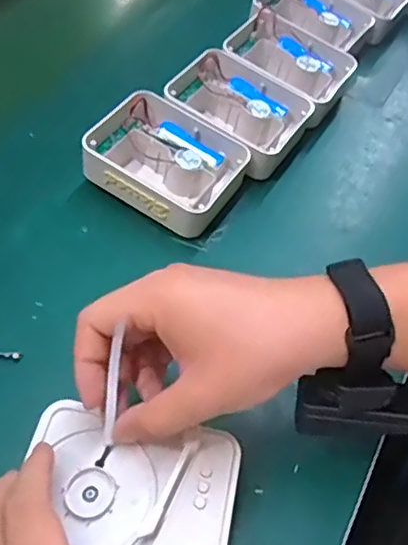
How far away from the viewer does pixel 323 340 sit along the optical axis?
0.309 meters

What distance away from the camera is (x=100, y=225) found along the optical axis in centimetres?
51.5

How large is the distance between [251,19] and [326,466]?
18.83 inches

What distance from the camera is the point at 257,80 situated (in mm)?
591

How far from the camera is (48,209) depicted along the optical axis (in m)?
0.514

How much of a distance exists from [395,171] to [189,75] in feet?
0.758

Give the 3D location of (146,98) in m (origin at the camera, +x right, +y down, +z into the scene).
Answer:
(-0.055, -0.165, 0.551)

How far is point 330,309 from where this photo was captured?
12.23 inches

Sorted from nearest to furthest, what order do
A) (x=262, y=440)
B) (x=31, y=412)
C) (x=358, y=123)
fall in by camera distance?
(x=262, y=440) → (x=31, y=412) → (x=358, y=123)

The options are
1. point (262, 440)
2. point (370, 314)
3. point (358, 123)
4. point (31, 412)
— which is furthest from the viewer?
point (358, 123)

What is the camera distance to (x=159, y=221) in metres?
0.512

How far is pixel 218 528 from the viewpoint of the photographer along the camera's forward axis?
0.341 metres

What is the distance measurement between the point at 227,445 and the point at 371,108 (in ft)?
1.423

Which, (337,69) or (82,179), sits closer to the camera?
(82,179)

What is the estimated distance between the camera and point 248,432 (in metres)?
0.405

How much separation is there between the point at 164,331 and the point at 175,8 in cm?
107.8

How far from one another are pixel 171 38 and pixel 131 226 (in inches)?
33.49

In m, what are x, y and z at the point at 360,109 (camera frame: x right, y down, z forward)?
(0.174, -0.182, 0.639)

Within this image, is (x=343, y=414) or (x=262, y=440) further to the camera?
(x=262, y=440)

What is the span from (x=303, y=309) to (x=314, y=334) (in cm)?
1.4

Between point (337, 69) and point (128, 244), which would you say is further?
point (337, 69)

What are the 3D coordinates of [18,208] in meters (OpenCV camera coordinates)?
(-0.160, -0.056, 0.511)

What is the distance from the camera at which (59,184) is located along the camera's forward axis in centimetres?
51.6
